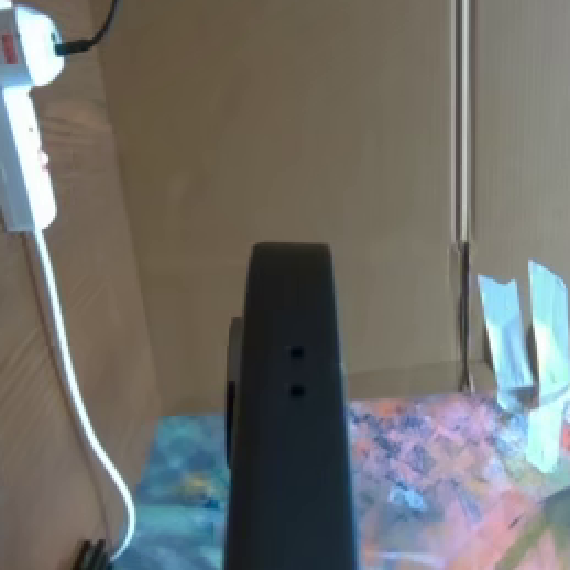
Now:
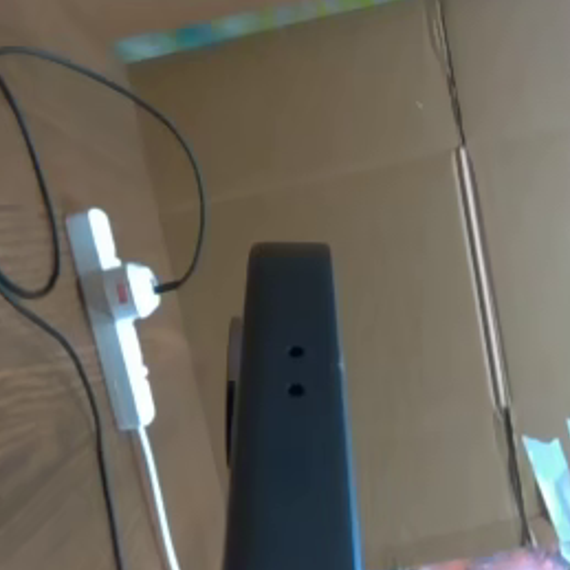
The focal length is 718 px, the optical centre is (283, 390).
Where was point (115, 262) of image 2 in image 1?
[2, 3]
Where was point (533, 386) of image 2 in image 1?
[500, 220]
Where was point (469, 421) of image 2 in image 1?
[424, 252]
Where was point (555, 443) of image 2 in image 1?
[512, 286]
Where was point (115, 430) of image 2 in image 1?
[1, 231]
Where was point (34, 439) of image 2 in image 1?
out of view
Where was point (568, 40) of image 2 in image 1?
out of view
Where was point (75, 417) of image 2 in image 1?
out of view
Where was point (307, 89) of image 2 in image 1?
out of view
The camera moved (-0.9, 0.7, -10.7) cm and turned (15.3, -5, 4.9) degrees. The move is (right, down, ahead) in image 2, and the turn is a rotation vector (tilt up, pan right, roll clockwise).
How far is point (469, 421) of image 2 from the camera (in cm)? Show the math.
In image 1: (424, 252)
Lens distortion: small
With the camera's turn undone = (424, 252) rotated by (-15.3, 5, -4.9) degrees = (483, 430)
Shift in x = 483 - 469 = 14 px
Pixels from centre = 483 - 283 = 200 px
Depth = (focal length * move right - pixels from centre * move ahead) / shift = (718 * (-0.9) - 200 * (-10.7)) / 14 = (-646.2 - (-2140)) / 14 = 1493.8 / 14 = 106.7 cm
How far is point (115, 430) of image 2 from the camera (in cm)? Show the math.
In image 1: (1, 231)
Lens distortion: small
With the camera's turn undone = (1, 231) rotated by (-15.3, 5, -4.9) degrees = (72, 448)
Shift in x = 72 - 115 = -43 px
Pixels from centre = 72 - 283 = -211 px
Depth = (focal length * move right - pixels from centre * move ahead) / shift = (718 * (-0.9) - (-211) * (-10.7)) / (-43) = (-646.2 - 2257.7) / (-43) = -2903.9 / (-43) = 67.5 cm
